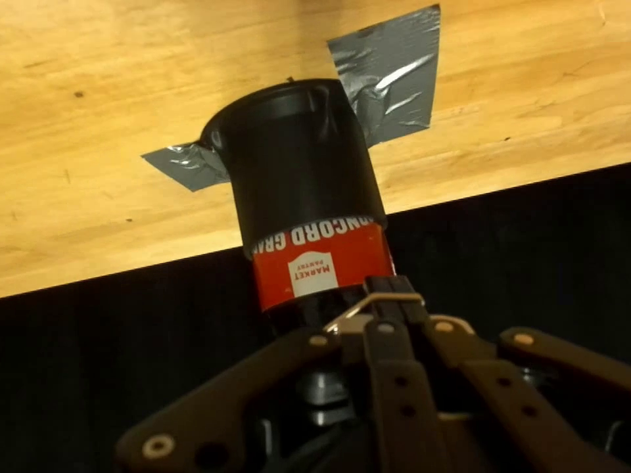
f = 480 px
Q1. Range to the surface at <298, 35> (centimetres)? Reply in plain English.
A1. The camera sees the surface at <298, 35> at a depth of 19.9 centimetres.

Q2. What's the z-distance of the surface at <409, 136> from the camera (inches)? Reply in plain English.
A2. The distance between the lens and the surface at <409, 136> is 13.0 inches.

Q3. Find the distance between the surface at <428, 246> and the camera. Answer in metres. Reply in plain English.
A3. From the lens, the surface at <428, 246> is about 0.800 metres away.

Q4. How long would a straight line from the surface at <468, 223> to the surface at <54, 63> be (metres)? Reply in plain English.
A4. The Euclidean distance from the surface at <468, 223> to the surface at <54, 63> measures 0.721 metres.

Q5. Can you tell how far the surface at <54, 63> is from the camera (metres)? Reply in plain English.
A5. In camera coordinates, the surface at <54, 63> has a depth of 0.180 metres.

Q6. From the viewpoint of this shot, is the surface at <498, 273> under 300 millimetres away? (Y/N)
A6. N

